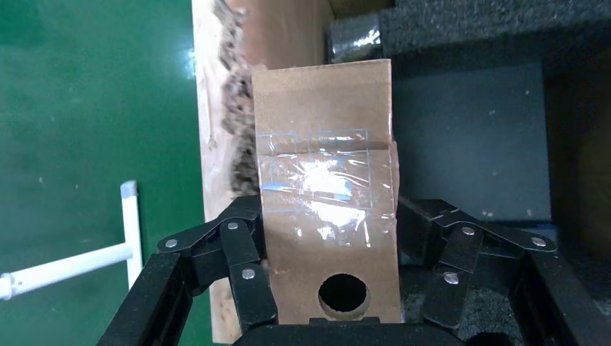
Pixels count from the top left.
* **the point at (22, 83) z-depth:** 53.6 cm
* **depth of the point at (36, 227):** 56.7 cm
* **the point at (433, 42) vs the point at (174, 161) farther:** The point at (174, 161)
